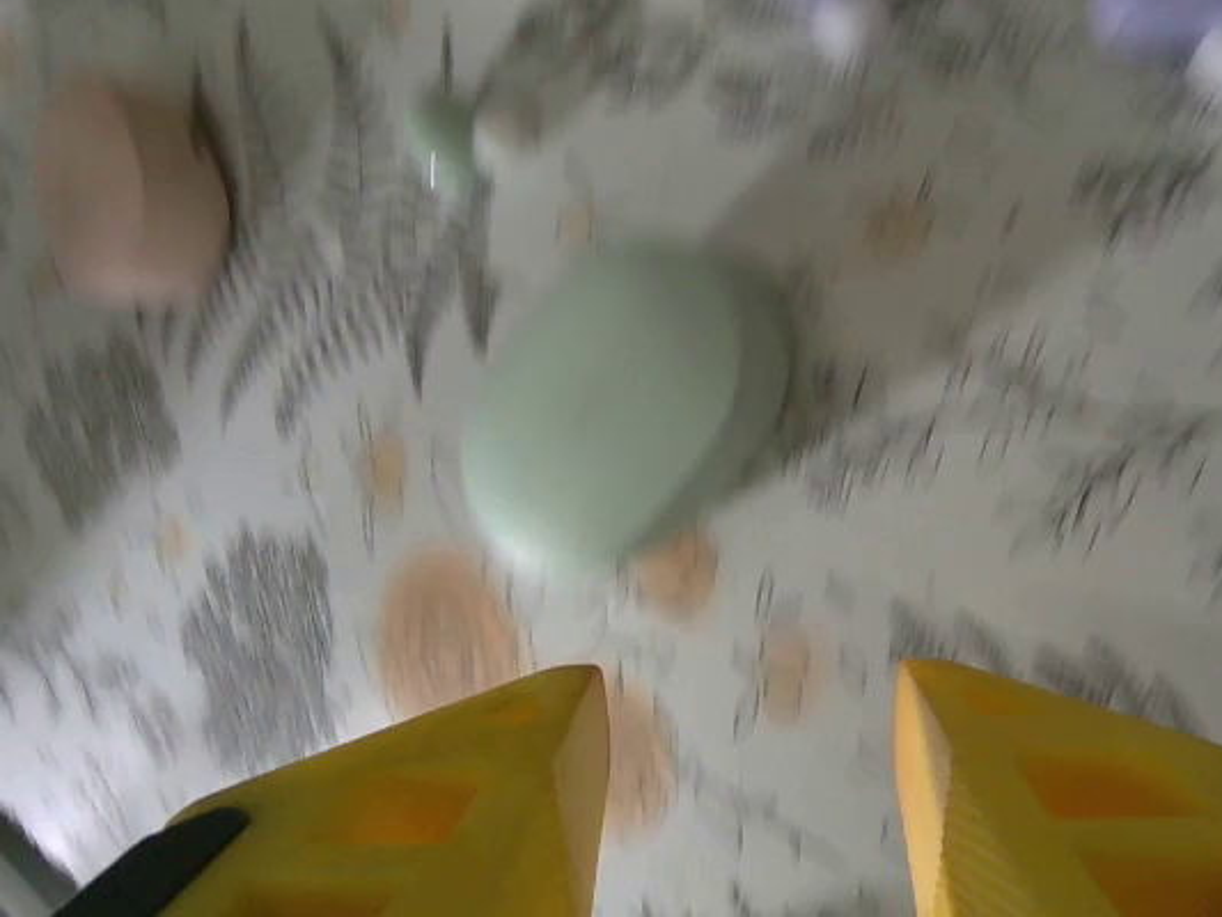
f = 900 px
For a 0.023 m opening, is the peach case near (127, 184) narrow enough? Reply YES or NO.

NO

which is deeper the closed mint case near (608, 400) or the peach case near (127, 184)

the peach case

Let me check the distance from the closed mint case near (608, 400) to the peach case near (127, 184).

about 5.7 in

